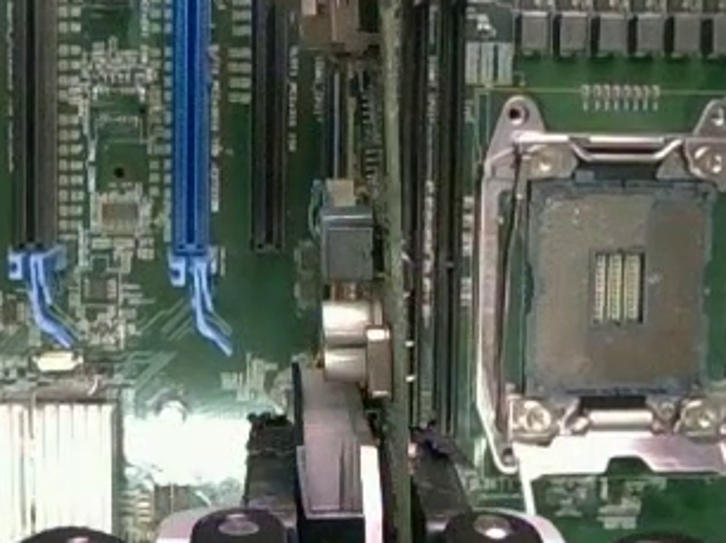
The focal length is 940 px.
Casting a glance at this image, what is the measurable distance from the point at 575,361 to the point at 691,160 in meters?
0.063

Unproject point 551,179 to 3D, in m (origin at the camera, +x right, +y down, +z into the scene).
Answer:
(0.050, -0.025, 0.253)

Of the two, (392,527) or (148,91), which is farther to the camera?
(148,91)

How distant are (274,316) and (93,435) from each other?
0.057 m

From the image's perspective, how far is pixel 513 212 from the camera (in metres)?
0.254

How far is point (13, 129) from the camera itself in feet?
0.777

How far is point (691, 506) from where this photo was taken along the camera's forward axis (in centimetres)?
27.6

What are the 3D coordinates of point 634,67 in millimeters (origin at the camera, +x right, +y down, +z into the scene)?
(74, -56, 254)

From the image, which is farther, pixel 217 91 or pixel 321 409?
pixel 217 91

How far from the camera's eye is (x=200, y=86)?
23.3cm

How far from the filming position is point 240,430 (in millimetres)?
258

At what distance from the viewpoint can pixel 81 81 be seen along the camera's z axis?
23.9 cm

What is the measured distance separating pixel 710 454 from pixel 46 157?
0.195 metres

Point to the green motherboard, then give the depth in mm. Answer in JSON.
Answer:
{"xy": [115, 131], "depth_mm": 242}

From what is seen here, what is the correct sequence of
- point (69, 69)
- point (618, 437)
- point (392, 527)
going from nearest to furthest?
1. point (392, 527)
2. point (69, 69)
3. point (618, 437)

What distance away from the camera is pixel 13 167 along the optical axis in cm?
23.9

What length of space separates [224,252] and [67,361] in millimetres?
51

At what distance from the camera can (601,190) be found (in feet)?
0.839

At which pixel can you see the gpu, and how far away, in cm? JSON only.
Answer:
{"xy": [335, 454], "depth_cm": 13.9}
